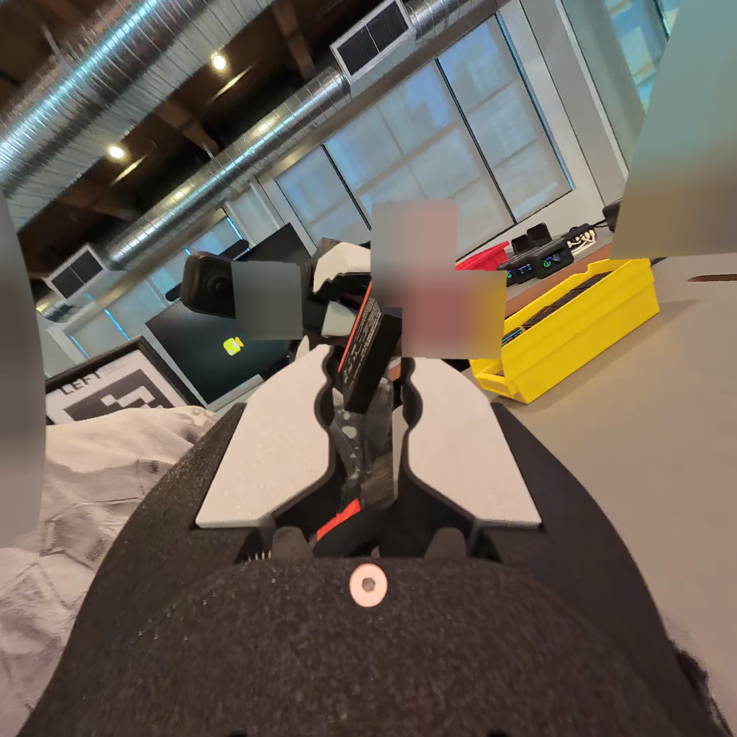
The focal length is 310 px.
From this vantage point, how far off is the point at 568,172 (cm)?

About 363.2 centimeters.

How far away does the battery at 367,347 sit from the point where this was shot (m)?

About 0.119 meters.

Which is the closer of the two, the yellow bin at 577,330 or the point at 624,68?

The yellow bin at 577,330.

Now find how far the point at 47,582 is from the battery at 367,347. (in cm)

About 29.6 centimeters.

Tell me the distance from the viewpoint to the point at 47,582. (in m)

About 0.220 meters.

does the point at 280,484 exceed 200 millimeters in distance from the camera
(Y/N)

N.

